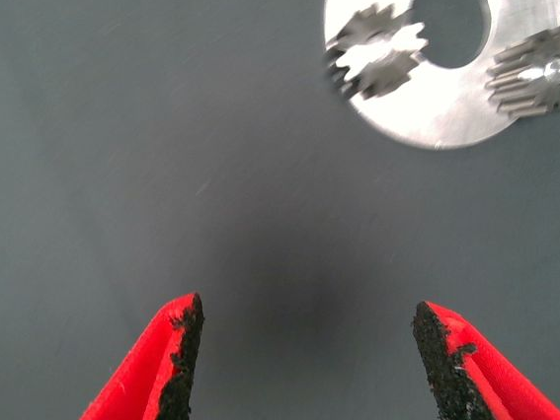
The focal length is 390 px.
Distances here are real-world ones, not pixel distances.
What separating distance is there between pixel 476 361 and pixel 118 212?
0.186 m

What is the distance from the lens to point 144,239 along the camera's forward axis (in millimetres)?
212

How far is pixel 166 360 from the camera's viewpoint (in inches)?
2.90

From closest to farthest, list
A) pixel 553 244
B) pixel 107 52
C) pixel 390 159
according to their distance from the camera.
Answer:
pixel 107 52 < pixel 390 159 < pixel 553 244

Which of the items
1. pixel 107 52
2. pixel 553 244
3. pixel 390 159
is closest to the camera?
pixel 107 52

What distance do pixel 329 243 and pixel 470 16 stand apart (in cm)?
15.0

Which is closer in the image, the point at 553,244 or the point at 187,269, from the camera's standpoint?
the point at 187,269

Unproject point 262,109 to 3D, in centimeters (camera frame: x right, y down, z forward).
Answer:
(-1.0, -5.5, 21.1)

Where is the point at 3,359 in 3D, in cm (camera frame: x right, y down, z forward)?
(-15.7, 8.5, 21.2)

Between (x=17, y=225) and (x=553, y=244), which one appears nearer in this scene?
(x=17, y=225)

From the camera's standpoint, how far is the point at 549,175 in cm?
23.7

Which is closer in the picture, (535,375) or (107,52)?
(107,52)

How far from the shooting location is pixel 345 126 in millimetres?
217

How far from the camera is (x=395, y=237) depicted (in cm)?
23.0

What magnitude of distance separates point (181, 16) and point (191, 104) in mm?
45

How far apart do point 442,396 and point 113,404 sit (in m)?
0.067

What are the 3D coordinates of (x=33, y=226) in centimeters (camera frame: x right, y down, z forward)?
(-13.4, 0.9, 20.4)

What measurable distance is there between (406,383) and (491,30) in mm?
216

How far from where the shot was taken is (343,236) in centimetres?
22.6

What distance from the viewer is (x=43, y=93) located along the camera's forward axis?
0.196 metres

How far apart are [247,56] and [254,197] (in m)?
0.076

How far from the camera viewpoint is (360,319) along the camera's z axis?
23.4cm

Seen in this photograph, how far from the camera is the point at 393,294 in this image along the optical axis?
23.4 centimetres
